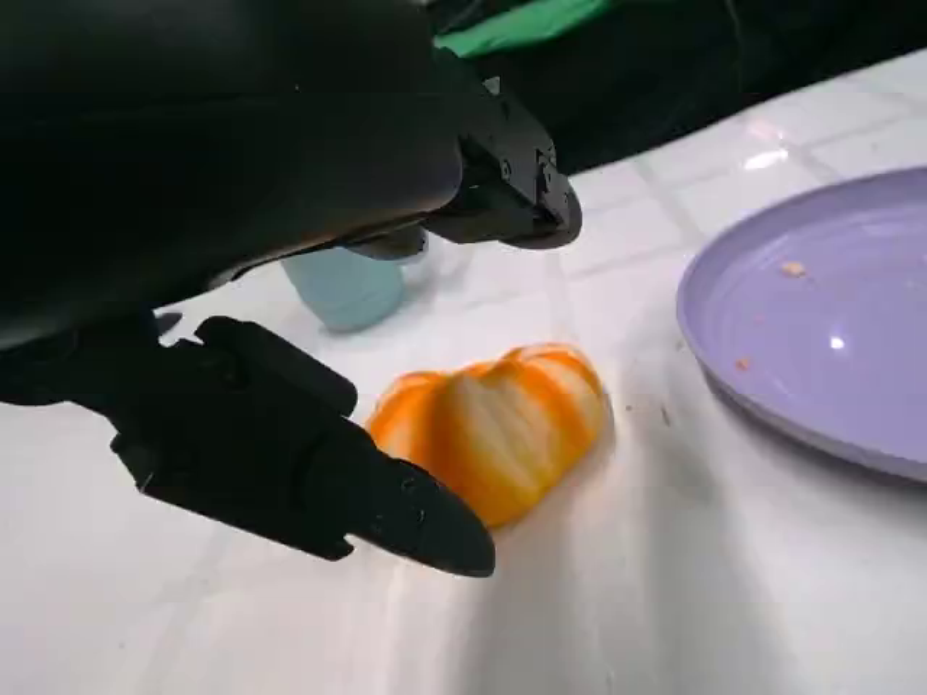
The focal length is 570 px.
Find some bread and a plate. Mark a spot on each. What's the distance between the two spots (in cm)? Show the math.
Bread: at (493, 426), depth ≈ 20.8 cm
Plate: at (811, 333), depth ≈ 24.6 cm
Gap in the image plane ≈ 14.4 cm
Depth gap = 24.6 - 20.8 = 3.8 cm
Total distance = √(gap in the image plane² + depth gap²) = √(14.4² + 3.8²) = 14.9 cm
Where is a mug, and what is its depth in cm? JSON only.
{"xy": [349, 290], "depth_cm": 38.0}
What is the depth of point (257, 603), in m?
0.234
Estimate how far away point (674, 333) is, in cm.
28.2
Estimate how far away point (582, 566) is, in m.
0.197
